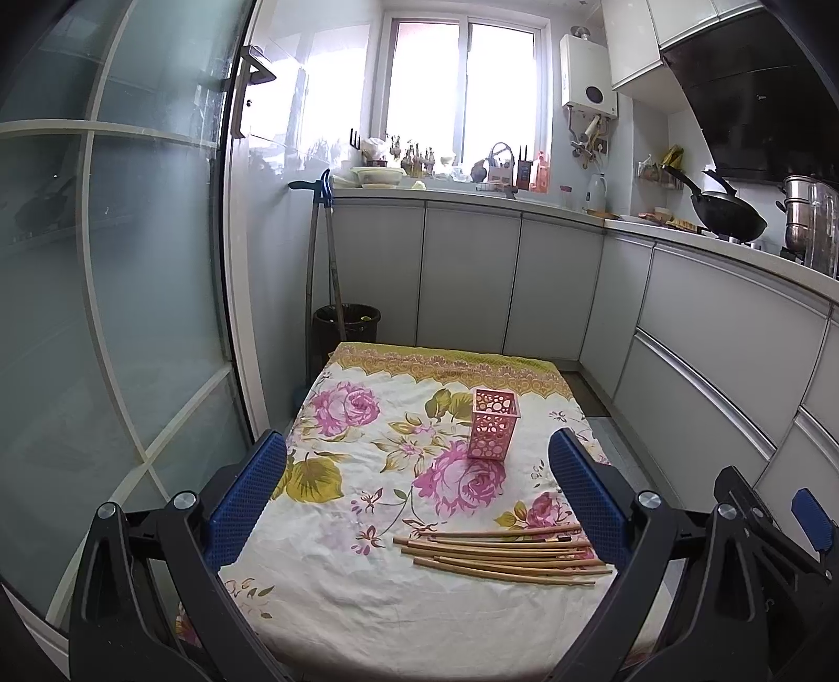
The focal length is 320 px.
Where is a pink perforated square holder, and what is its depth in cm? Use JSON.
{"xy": [492, 424], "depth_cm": 49.6}
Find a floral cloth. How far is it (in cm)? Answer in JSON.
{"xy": [366, 603], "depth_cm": 27.1}
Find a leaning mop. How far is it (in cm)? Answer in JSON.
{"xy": [311, 262], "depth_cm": 91.2}
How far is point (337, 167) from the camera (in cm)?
125.6
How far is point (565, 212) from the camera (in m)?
1.196
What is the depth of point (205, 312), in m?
0.419
